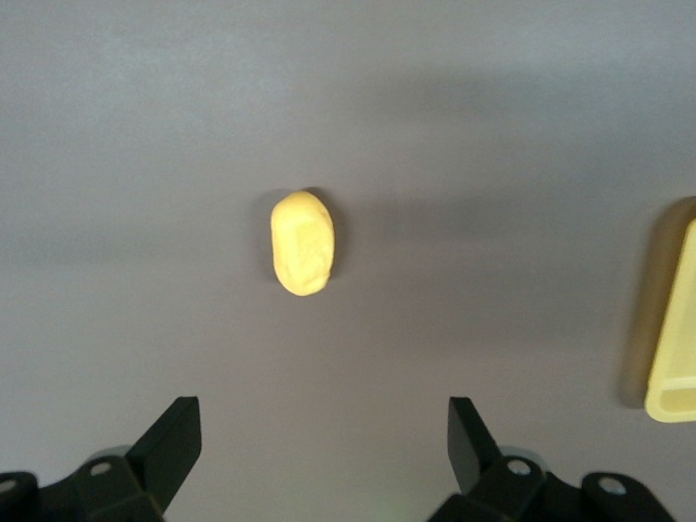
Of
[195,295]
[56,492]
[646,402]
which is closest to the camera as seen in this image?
[56,492]

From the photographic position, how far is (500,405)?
0.483 m

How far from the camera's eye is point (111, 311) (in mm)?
423

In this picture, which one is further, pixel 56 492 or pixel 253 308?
pixel 253 308

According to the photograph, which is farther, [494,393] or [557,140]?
[494,393]

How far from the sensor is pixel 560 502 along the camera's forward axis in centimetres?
10.0

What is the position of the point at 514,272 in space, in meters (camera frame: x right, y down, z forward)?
(0.162, 0.007, 0.417)

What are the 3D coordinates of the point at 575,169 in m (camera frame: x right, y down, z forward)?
(0.203, -0.087, 0.378)

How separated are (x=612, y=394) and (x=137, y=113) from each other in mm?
569

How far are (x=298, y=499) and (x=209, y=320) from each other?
0.904ft

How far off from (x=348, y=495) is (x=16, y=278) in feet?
1.457

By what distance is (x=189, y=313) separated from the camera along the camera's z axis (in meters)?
0.426

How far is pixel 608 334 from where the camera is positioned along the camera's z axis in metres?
0.450

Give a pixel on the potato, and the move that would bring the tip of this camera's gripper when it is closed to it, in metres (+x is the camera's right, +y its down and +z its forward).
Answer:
(301, 241), offset (-0.029, -0.081, 0.174)

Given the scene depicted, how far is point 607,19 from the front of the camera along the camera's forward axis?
13.05 inches

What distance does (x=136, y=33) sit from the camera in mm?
327

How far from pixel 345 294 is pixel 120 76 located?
0.270 meters

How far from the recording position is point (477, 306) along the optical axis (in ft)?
1.413
